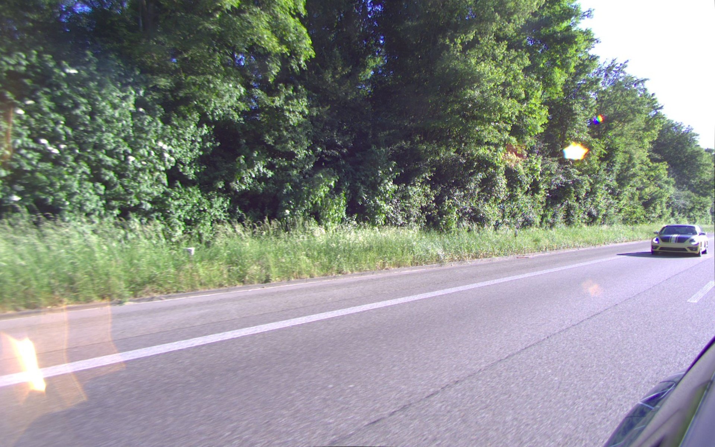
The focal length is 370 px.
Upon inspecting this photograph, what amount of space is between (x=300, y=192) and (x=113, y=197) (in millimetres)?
5255

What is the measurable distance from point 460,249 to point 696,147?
77.5 metres

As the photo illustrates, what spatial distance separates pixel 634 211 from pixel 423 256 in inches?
1646

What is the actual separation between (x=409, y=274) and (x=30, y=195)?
9.06m

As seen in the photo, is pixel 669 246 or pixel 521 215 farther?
pixel 521 215

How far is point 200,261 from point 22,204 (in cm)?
388

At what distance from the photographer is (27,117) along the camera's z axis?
27.2 feet

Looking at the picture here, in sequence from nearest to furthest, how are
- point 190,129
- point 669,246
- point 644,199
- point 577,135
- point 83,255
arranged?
1. point 83,255
2. point 190,129
3. point 669,246
4. point 577,135
5. point 644,199

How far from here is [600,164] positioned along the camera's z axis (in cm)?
3240

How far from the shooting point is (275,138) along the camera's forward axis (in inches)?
460

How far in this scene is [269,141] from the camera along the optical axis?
12.9m

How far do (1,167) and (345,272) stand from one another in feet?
25.9

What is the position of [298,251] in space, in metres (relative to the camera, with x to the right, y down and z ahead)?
(-1.40, 0.81, 9.64)

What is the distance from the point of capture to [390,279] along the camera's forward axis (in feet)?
30.9

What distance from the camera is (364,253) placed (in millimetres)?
10872

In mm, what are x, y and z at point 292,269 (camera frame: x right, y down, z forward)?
(-1489, 1187, 9147)

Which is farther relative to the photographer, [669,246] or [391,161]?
[669,246]

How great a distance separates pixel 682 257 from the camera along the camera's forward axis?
51.1ft

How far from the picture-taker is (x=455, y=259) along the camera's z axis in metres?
13.6

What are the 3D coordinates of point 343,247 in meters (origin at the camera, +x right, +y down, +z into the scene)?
(-0.25, 0.80, 10.65)

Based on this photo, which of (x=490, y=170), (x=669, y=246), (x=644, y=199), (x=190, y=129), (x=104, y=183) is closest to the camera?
(x=104, y=183)

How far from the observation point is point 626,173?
40271 millimetres

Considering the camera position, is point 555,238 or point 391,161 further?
point 555,238
